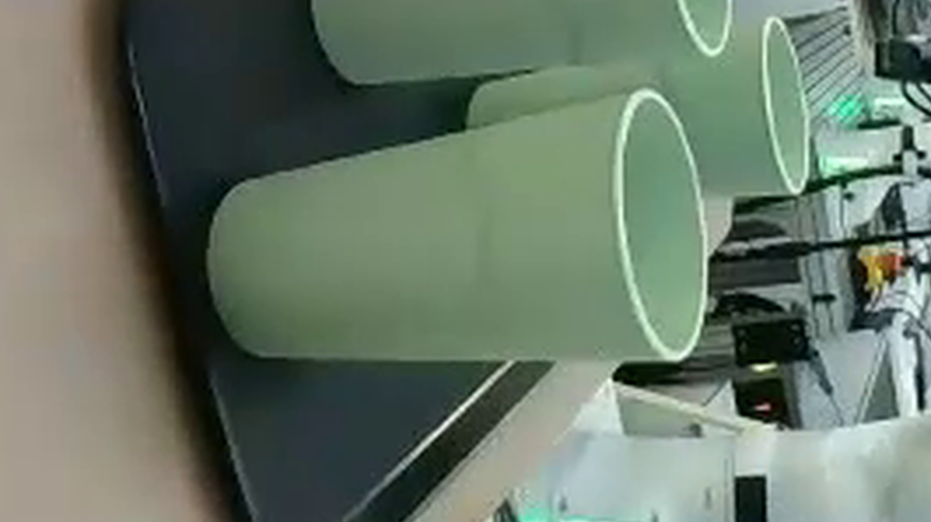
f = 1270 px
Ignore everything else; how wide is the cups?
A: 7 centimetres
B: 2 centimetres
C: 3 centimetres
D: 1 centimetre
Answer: A
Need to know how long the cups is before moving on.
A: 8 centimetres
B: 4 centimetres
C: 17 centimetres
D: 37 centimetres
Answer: C
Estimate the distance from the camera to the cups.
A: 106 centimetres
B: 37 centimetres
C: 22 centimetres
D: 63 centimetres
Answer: B
